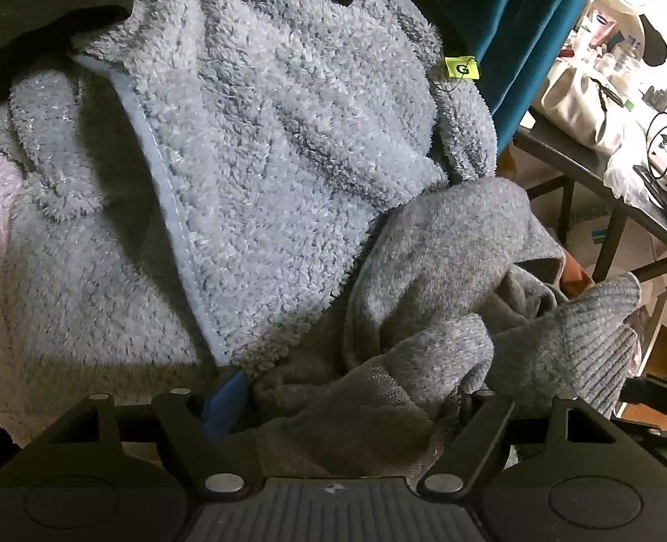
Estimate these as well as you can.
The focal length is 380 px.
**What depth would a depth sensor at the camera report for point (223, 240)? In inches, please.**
5.2 inches

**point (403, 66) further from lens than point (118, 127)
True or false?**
true

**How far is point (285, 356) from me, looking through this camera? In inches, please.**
6.4 inches

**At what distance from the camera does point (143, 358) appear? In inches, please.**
5.6 inches

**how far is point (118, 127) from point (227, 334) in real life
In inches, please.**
3.8 inches

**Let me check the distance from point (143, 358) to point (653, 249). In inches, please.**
46.7 inches

